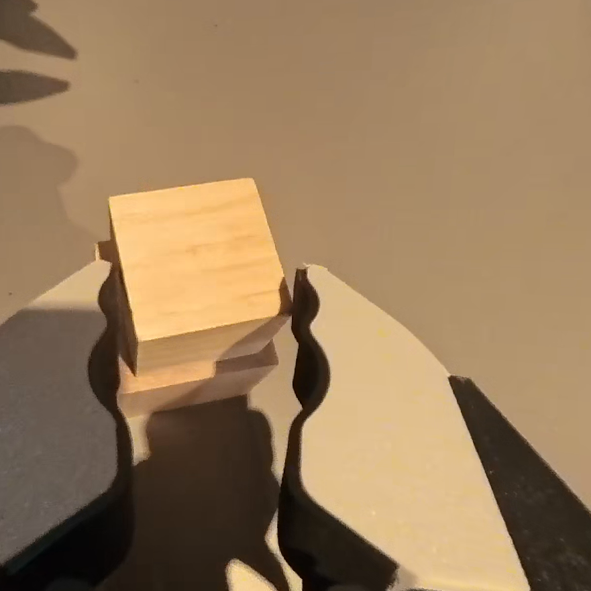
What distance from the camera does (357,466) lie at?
7.5 cm

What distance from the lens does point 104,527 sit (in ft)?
0.222

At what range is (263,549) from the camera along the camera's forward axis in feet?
0.634

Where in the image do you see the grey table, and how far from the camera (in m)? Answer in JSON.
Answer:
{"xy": [331, 7], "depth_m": 0.301}

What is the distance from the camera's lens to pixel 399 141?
281 millimetres

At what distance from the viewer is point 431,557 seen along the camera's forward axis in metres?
0.066

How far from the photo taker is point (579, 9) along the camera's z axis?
1.162ft

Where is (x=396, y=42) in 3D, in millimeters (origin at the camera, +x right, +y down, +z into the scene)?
(49, -135, 305)

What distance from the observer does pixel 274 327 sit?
0.140m

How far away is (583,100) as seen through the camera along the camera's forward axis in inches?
12.84
